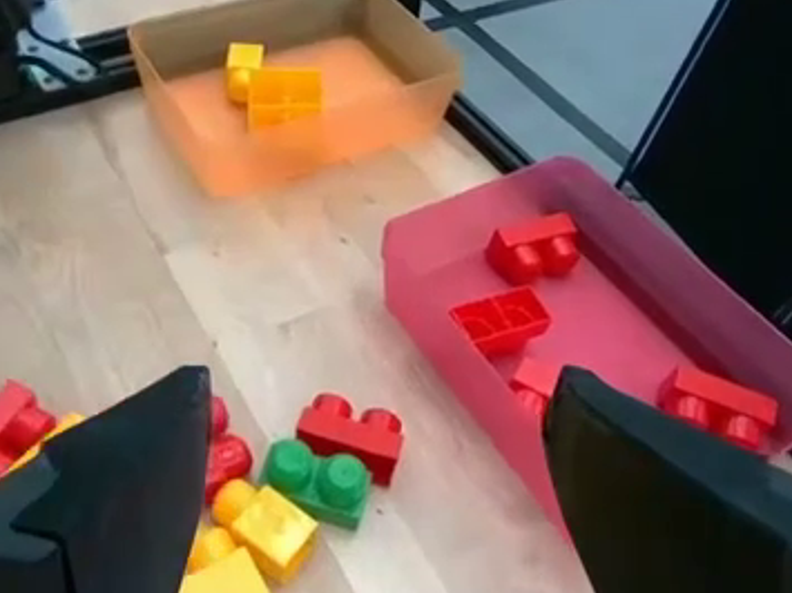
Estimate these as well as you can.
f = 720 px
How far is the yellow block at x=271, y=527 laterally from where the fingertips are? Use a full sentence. Centering the tool tip on the yellow block at x=271, y=527 calls for a sideways translation of 3.5 centimetres left.
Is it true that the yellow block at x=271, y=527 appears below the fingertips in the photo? Yes.
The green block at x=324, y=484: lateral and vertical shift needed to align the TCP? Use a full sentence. You point straight at the green block at x=324, y=484 after moving 0.6 centimetres left and 20.2 centimetres down.
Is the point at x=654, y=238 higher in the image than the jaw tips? Yes.
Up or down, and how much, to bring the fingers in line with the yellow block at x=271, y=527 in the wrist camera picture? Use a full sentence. Relative to where the jaws point in the wrist view, the yellow block at x=271, y=527 is 21.4 centimetres down.
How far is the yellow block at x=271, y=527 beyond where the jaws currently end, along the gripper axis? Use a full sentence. The fingertips would come level with the yellow block at x=271, y=527 after a forward move of 22.2 centimetres.
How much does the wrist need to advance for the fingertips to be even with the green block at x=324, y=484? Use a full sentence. Measured along the approach axis, the fingertips are short of the green block at x=324, y=484 by 24.2 centimetres.
